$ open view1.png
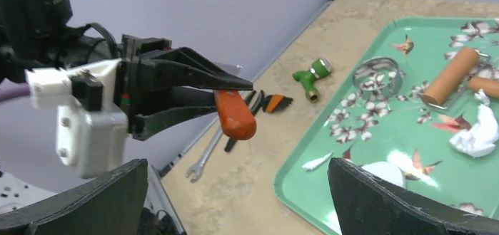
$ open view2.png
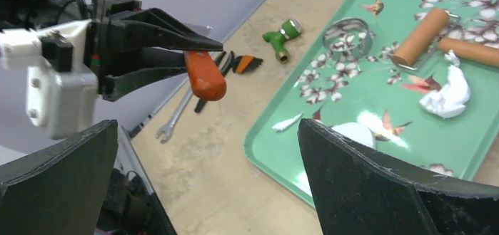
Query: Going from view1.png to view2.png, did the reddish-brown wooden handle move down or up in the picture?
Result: Up.
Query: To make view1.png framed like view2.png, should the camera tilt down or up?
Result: Down.
